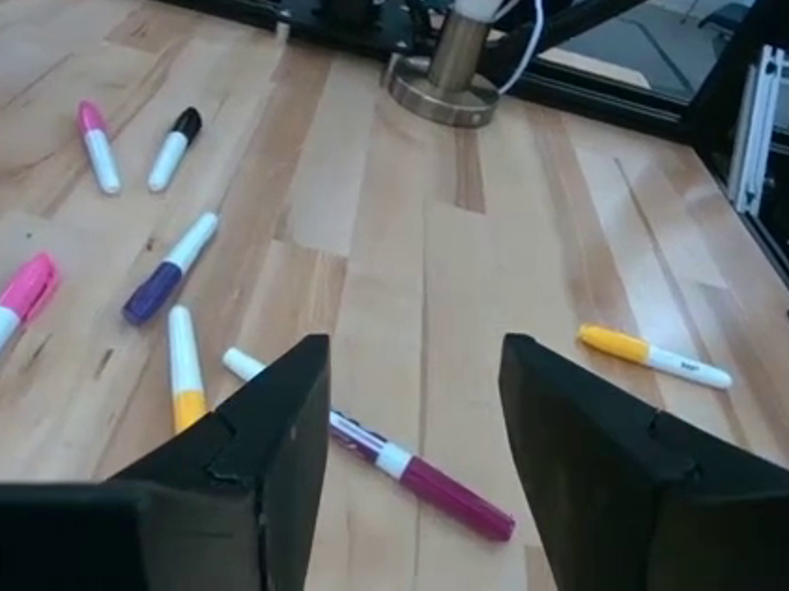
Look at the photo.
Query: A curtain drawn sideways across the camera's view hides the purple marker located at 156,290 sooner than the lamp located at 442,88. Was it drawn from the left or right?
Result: Left
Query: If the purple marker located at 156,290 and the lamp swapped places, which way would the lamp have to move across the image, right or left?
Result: Left
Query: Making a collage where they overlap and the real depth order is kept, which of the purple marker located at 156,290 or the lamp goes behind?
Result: The lamp
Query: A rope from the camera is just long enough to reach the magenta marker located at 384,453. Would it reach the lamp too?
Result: No
